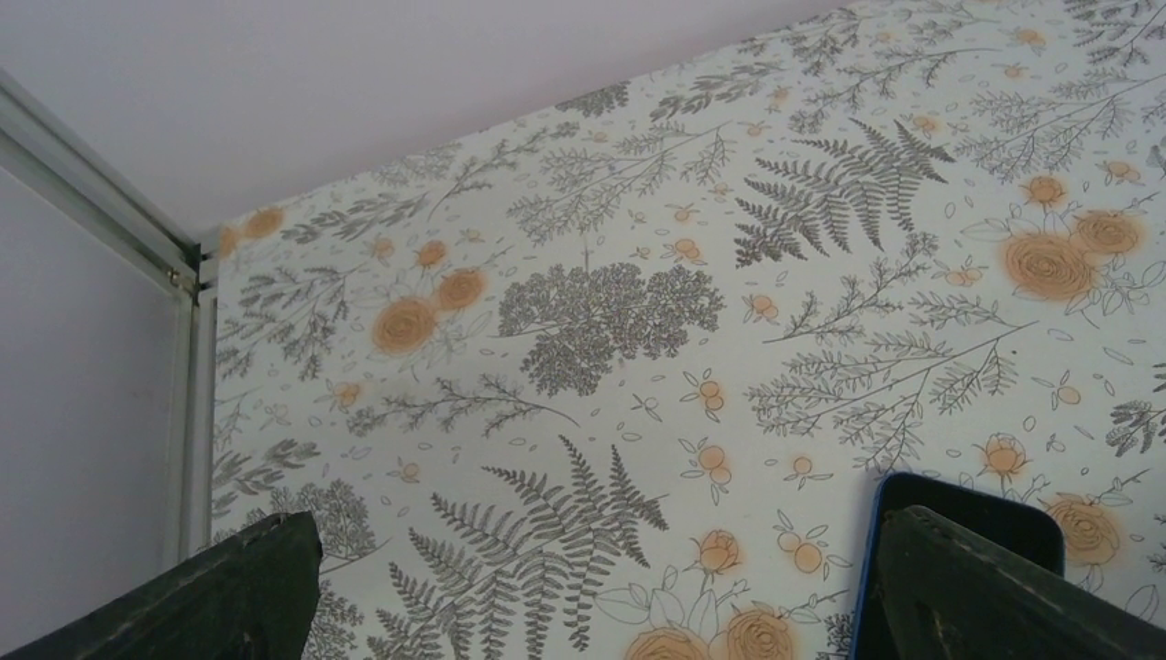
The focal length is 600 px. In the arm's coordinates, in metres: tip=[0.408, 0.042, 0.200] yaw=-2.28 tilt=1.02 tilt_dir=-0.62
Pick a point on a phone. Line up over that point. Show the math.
Phone: pixel (1005, 521)
Where the gripper would land: (661, 648)
Offset right in the picture ≈ 0.148 m
Offset up in the picture ≈ 0.044 m
Picture right, in the arm's axes = (cos(yaw), sin(yaw)) = (cos(-2.28), sin(-2.28)) = (-0.651, -0.759)
Picture up, in the arm's axes = (-sin(yaw), cos(yaw)) = (0.759, -0.651)
Move = offset right · picture right + offset up · picture up = 0.148 · (-0.651, -0.759) + 0.044 · (0.759, -0.651) = (-0.063, -0.141) m
New position = tip + move = (0.408, 0.042) + (-0.063, -0.141) = (0.345, -0.099) m
Distance to move = √((-0.063)² + (-0.141)²) = 0.154 m
Lined up before the move (within 0.02 m)? 0.154 ≥ 0.02, so no
